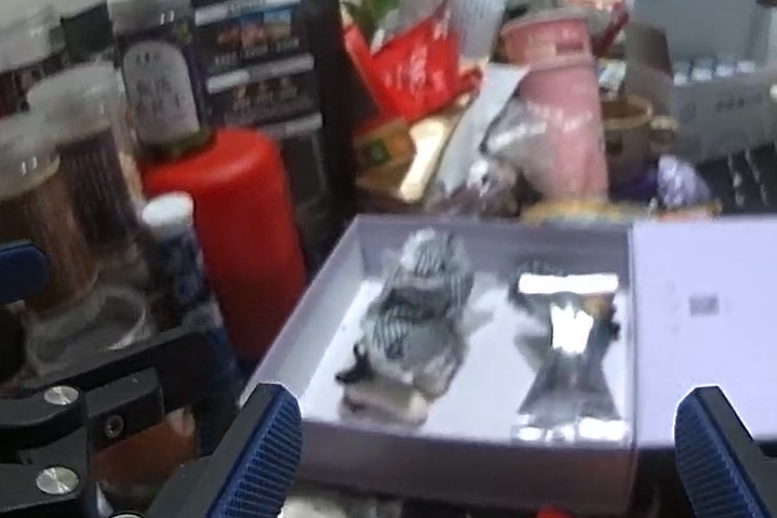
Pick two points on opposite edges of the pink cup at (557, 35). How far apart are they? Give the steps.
Real size ≈ 8.0 cm
Endpoints: (502, 41), (588, 32)
Size in pixels = sqrt((588 - 502)^2 + (41 - 32)^2) = 86 px
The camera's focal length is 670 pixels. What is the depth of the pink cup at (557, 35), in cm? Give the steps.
Depth = focal length * real size / size in pixels = 670 * 8.0 / 86 = 62.3 cm
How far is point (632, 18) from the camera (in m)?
0.682
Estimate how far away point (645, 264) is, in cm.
44.9
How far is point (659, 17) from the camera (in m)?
0.695
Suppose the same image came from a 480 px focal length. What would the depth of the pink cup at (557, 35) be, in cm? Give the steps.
Depth = focal length * real size / size in pixels = 480 * 8.0 / 86 = 44.7 cm
